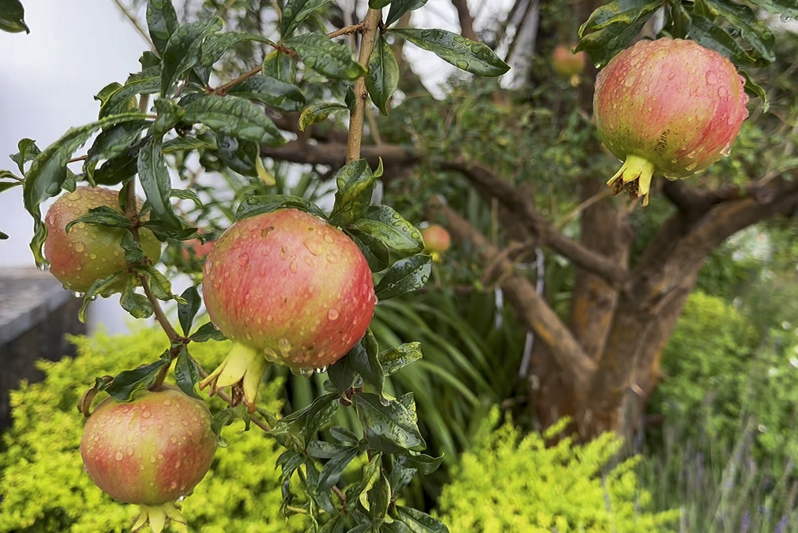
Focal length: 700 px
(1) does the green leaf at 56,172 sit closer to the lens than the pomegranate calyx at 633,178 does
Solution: yes
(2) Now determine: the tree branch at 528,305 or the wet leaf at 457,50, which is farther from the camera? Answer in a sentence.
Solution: It would be the tree branch.
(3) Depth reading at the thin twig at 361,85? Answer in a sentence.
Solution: It's 34.7 centimetres away.
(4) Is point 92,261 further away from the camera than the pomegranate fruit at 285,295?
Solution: yes
